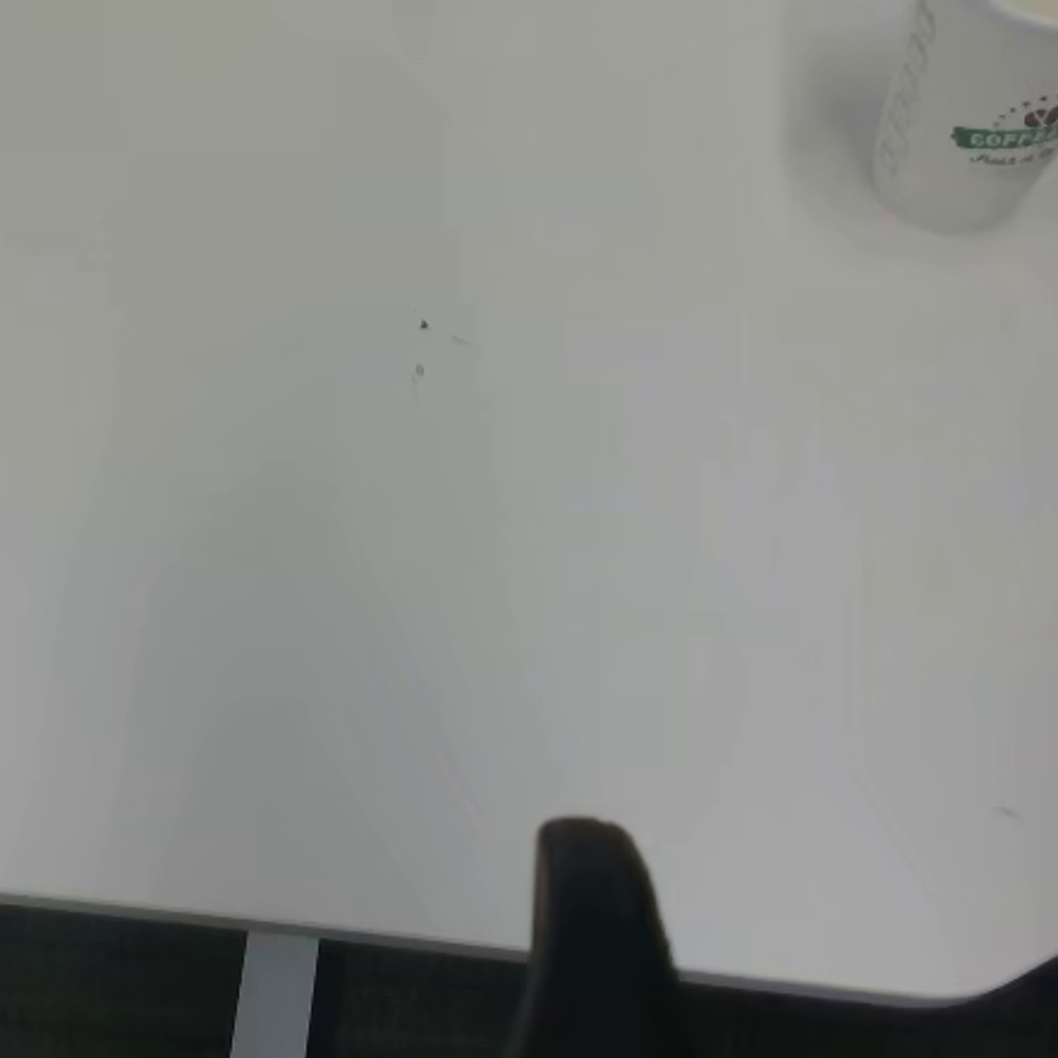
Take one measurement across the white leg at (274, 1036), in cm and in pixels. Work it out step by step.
Actual span ≈ 6.3 cm
Endpoints: (234, 1031), (306, 1040)
Span in pixels = sqrt((306 - 234)^2 + (1040 - 1031)^2) = 73 px
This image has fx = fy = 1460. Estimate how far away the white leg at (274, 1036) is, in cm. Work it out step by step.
Distance = focal length * actual span / span in pixels = 1460 * 6.3 / 73 = 126.0 cm
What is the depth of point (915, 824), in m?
0.491
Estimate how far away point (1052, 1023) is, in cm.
125.2
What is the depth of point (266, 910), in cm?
48.8
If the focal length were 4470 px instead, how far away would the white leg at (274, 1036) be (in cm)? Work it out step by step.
Distance = focal length * actual span / span in pixels = 4470 * 6.3 / 73 = 385.8 cm
